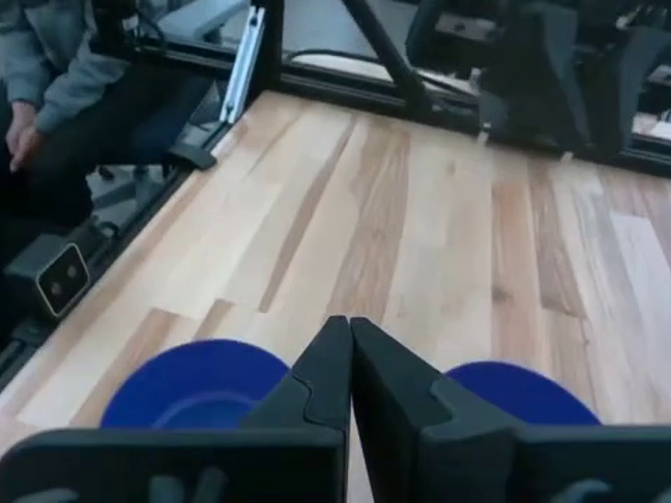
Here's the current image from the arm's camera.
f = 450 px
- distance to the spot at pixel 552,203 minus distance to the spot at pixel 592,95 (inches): 11
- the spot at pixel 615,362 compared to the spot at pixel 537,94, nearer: spot at pixel 537,94
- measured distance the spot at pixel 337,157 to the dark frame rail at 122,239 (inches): 10
